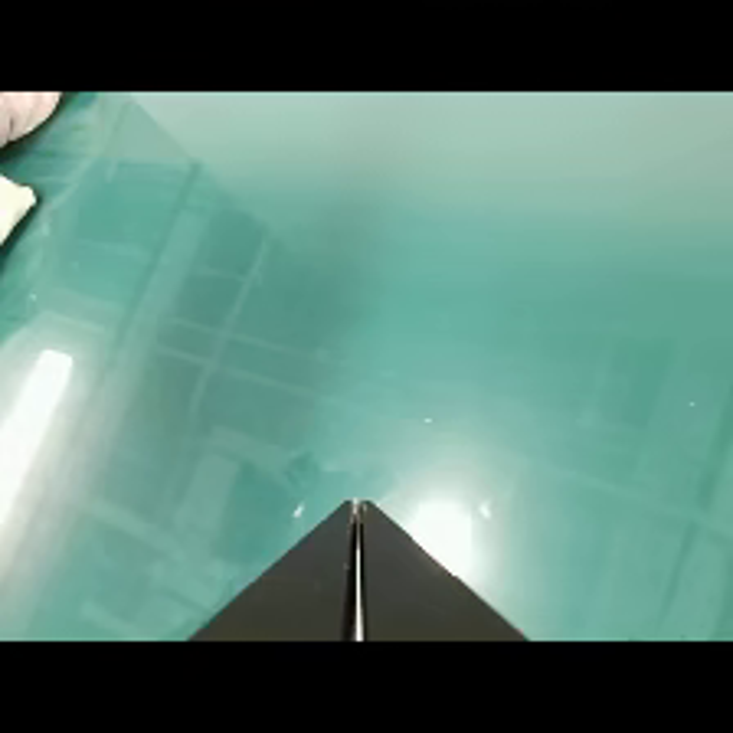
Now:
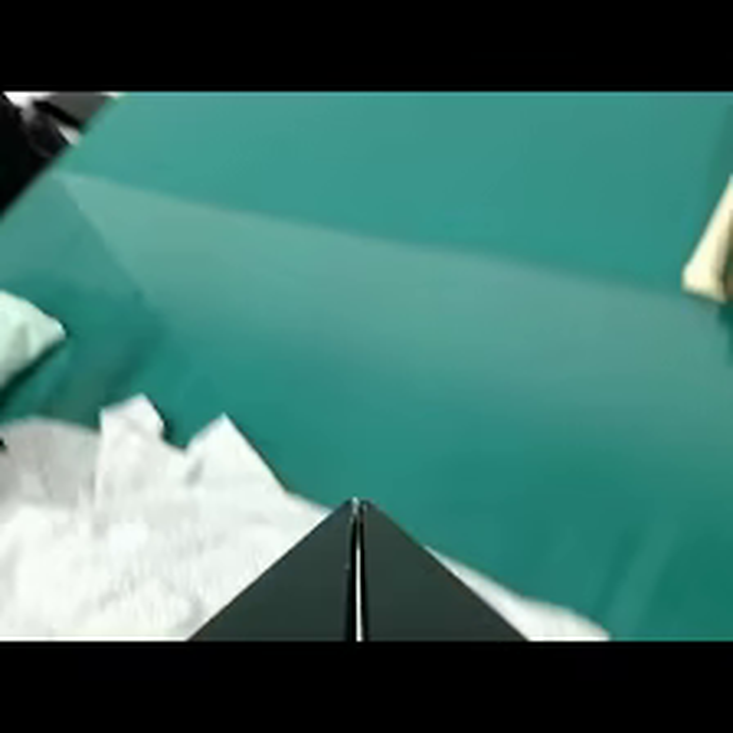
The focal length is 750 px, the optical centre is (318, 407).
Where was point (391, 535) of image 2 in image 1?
on the gripper
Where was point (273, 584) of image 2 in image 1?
on the gripper
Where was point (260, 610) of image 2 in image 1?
on the gripper
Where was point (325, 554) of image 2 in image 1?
on the gripper
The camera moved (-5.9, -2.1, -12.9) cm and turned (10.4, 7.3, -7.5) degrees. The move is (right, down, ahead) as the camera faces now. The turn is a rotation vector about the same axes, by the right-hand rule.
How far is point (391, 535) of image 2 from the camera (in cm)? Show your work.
In image 1: it moves with the camera, so can't triangulate
Depth by eye ~ 14.4 cm
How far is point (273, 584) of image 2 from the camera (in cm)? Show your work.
In image 1: it moves with the camera, so can't triangulate
Depth by eye ~ 12.4 cm
